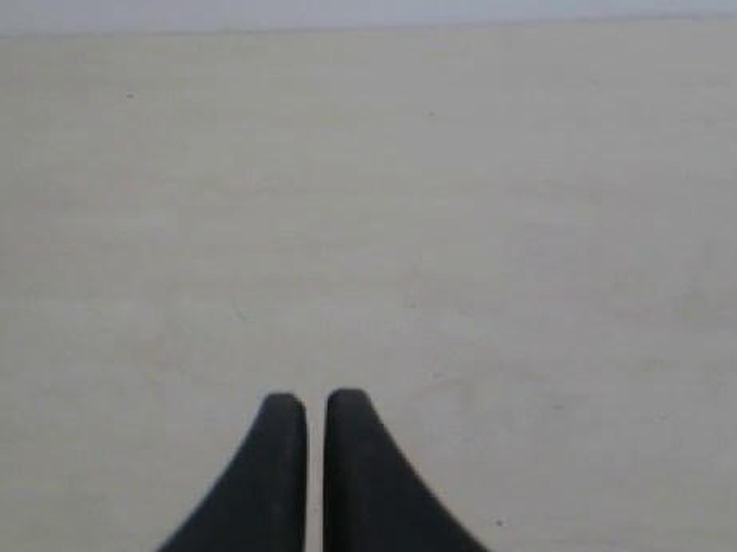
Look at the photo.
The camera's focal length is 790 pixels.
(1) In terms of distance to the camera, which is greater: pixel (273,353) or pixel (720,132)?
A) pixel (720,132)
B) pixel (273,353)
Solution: A) pixel (720,132)
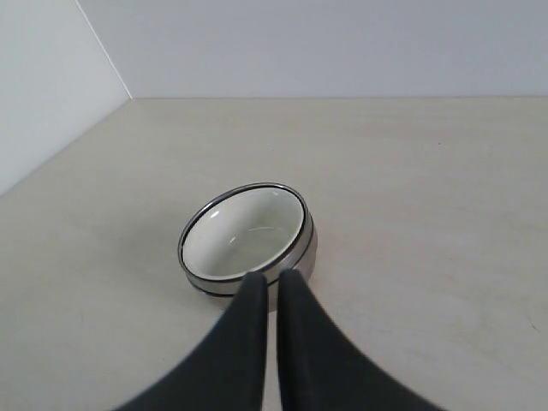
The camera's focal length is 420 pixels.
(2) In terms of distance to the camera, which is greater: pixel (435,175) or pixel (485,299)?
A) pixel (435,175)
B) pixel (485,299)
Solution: A) pixel (435,175)
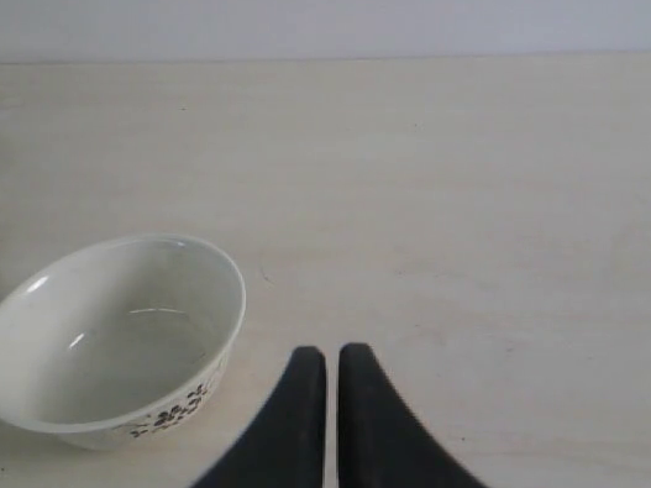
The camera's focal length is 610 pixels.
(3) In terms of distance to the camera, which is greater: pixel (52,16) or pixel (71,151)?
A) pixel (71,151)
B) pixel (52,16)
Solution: B) pixel (52,16)
